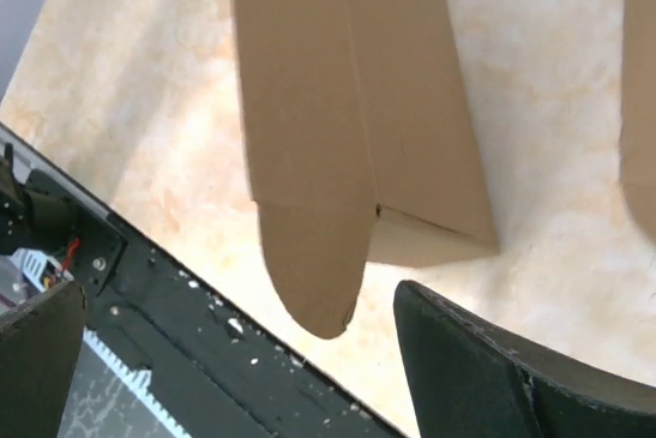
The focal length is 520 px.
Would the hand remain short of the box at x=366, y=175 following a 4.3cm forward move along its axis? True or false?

True

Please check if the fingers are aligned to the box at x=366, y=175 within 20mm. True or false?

False

